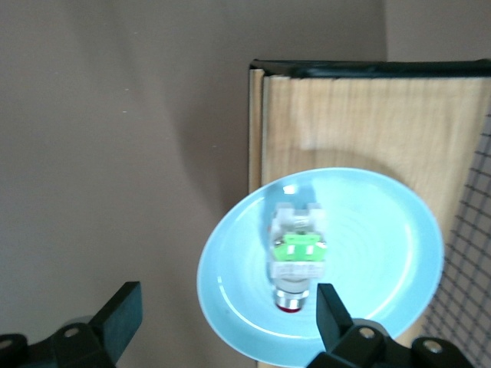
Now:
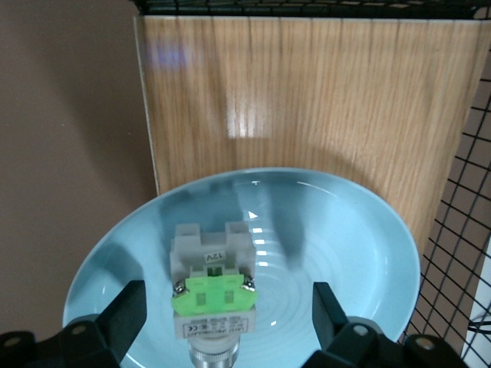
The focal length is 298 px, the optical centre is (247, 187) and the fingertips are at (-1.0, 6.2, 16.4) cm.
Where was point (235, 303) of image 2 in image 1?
[313, 255]
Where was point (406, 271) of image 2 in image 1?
[432, 251]
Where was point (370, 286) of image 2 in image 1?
[404, 262]
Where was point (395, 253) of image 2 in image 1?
[424, 236]
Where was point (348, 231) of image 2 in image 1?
[390, 218]
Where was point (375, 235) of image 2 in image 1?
[409, 222]
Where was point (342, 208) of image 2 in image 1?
[386, 199]
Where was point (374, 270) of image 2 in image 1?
[407, 249]
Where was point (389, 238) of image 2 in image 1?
[419, 224]
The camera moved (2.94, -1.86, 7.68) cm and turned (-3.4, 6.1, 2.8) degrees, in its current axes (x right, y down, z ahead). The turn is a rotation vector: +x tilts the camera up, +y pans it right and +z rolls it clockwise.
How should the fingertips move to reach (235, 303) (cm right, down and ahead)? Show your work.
Same point in image 1: (313, 255)
Lens distortion: small
Corrected for the turn = (313, 255) rotated by (3.4, -6.1, -2.8) degrees = (283, 233)
Shift in y = 233 - 303 = -70 px
Pixels from centre = 233 - 187 = 46 px
Depth = (focal length × move down - pixels from centre × move ahead) / shift = (298 × (-1.86) - 46 × 7.68) / (-70) = (-554.28 - 353.28) / (-70) = -907.56 / (-70) = 13.0 cm
Right of the camera = (x - centre x) × depth / focal length = (235 - 247) × 13.0 / 298 = -0.5 cm
Down from the camera = (y - centre y) × depth / focal length = (303 - 187) × 13.0 / 298 = 5.1 cm
Offset = (right, down, depth) - fingertips = (-0.5, 5.1, 13.0) - (-1.0, 6.2, 16.4) = (0.5, -1.1, -3.4) cm
Is that point where the fingertips would close? maybe
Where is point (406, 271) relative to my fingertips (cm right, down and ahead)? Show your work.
Same point in image 1: (432, 251)
Lens distortion: small
Corrected for the turn = (432, 251) rotated by (3.4, -6.1, -2.8) degrees = (391, 222)
Shift in y = 222 - 271 = -49 px
Pixels from centre = 222 - 187 = 35 px
Depth = (focal length × move down - pixels from centre × move ahead) / shift = (298 × (-1.86) - 35 × 7.68) / (-49) = (-554.28 - 268.8) / (-49) = -823.08 / (-49) = 16.8 cm
Right of the camera = (x - centre x) × depth / focal length = (406 - 247) × 16.8 / 298 = 9.0 cm
Down from the camera = (y - centre y) × depth / focal length = (271 - 187) × 16.8 / 298 = 4.7 cm
Offset = (right, down, depth) - fingertips = (9.0, 4.7, 16.8) - (-1.0, 6.2, 16.4) = (10.0, -1.5, 0.4) cm
Is that point where the fingertips would close? no
